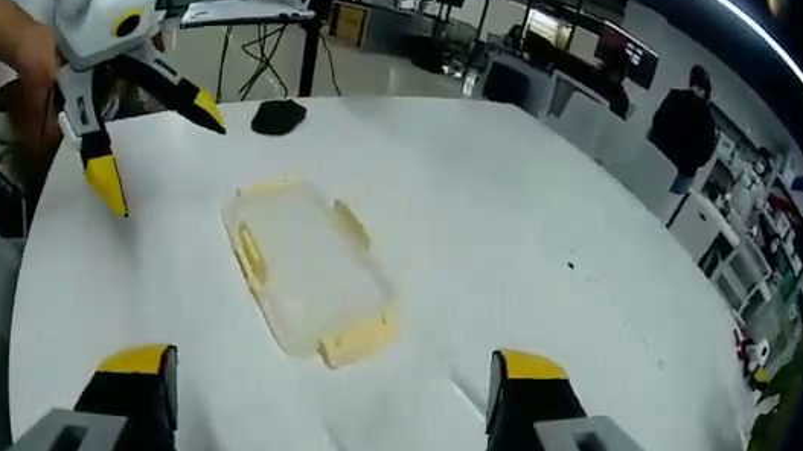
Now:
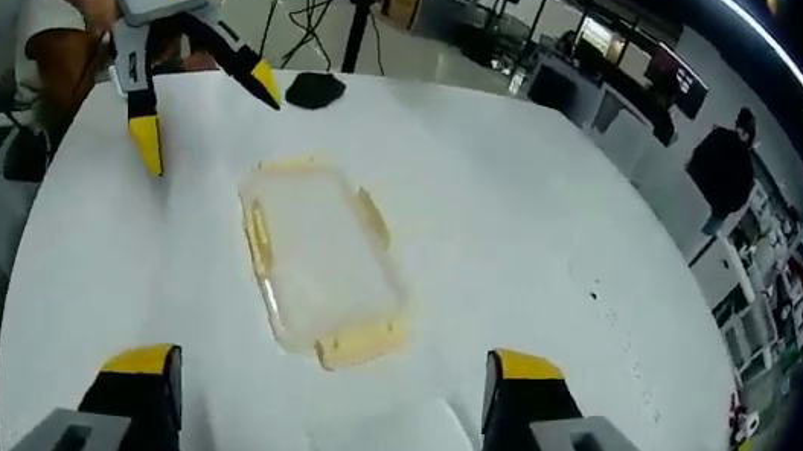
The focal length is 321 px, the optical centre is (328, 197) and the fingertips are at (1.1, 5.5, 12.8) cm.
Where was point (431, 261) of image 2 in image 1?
[412, 257]
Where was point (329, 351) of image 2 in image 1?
[332, 349]
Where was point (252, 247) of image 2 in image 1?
[243, 265]
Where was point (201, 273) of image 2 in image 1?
[197, 294]
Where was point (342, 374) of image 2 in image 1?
[346, 369]
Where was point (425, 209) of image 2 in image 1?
[400, 212]
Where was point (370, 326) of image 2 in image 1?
[366, 322]
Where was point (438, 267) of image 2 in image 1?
[419, 262]
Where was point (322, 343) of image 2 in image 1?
[324, 343]
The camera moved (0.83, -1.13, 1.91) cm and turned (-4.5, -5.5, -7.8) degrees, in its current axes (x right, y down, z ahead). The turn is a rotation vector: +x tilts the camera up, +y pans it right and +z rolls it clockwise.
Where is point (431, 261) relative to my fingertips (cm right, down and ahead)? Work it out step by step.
In image 1: (412, 257)
Lens distortion: too large to triangulate
Depth by eye: about 27.9 cm
Right of the camera: about 9.4 cm
Down from the camera: about 5.8 cm
Offset = (right, down, depth) - fingertips = (9.4, 5.8, 27.9) - (1.1, 5.5, 12.8) = (8.3, 0.3, 15.1) cm
Between the fingers? no
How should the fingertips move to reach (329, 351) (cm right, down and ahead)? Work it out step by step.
In image 1: (332, 349)
Lens distortion: small
With the camera's turn undone = (332, 349) rotated by (4.5, 5.5, 7.8) degrees = (344, 321)
Parallax in y = 321 - 351 = -30 px
Pixels from centre = 321 - 197 = 124 px
Depth = (focal length * move down - pixels from centre * move ahead) / parallax = (321 * (-1.13) - 124 * 1.91) / (-30) = (-362.73 - 236.84) / (-30) = -599.57 / (-30) = 20.0 cm
Right of the camera: about 0.1 cm
Down from the camera: about 10.4 cm
Offset = (right, down, depth) - fingertips = (0.1, 10.4, 20.0) - (1.1, 5.5, 12.8) = (-1.0, 4.9, 7.2) cm
Between the fingers? no
